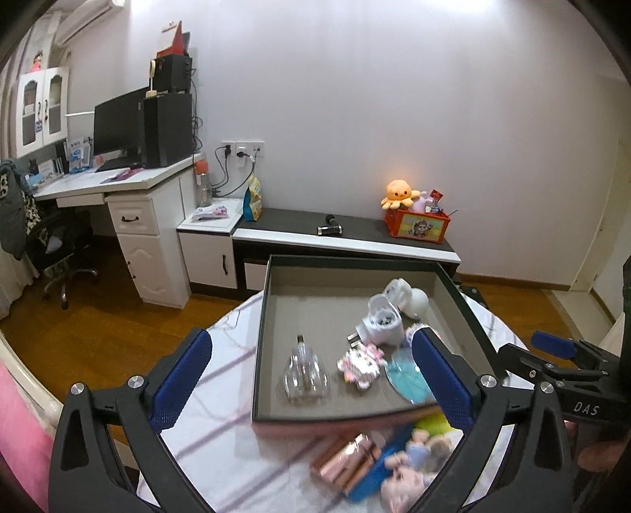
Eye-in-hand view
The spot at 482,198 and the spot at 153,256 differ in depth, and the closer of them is the spot at 153,256.
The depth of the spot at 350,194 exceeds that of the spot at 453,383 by 1.267m.
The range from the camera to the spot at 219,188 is 1.319m.
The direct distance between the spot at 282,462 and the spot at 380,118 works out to 1.367m.
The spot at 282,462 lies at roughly 0.165m from the camera.
